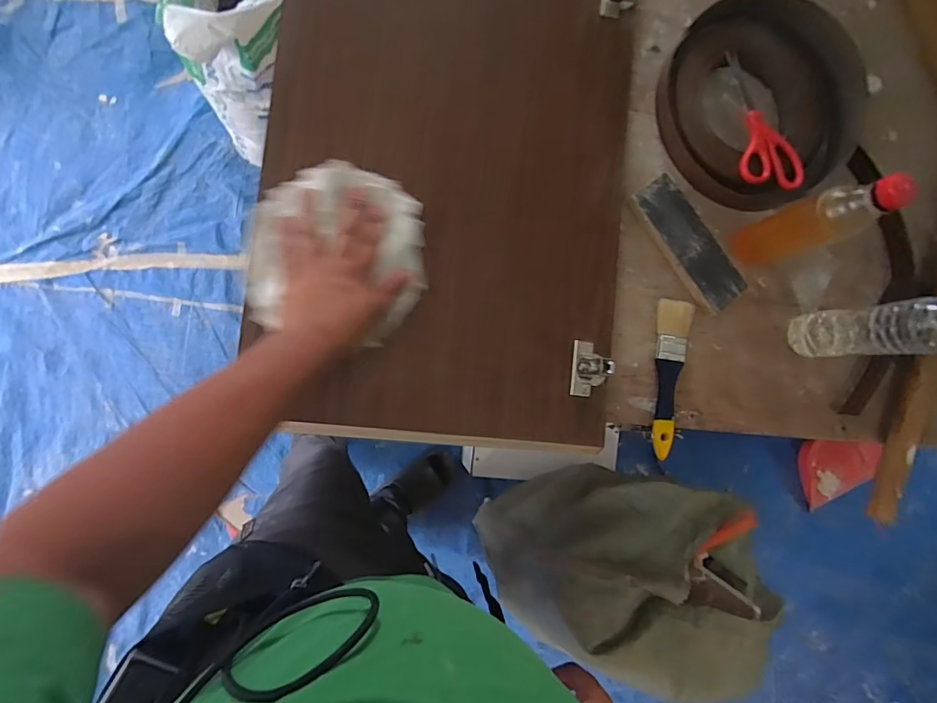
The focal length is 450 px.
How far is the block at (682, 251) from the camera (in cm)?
54.6
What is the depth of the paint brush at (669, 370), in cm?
54.5
